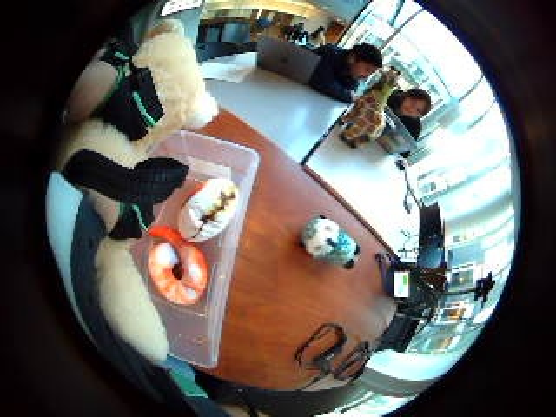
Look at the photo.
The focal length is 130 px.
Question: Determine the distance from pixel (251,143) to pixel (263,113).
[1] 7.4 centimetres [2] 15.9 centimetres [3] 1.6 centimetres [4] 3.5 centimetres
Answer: 2

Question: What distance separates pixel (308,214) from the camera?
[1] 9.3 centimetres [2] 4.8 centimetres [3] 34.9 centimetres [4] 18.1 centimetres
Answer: 3

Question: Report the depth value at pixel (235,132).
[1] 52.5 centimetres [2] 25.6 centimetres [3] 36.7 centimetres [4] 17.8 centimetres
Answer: 3

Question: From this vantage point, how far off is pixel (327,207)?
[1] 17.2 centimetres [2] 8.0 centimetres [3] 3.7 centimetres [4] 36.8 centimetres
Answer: 4

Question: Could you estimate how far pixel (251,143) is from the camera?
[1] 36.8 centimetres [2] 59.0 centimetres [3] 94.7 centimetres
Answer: 1

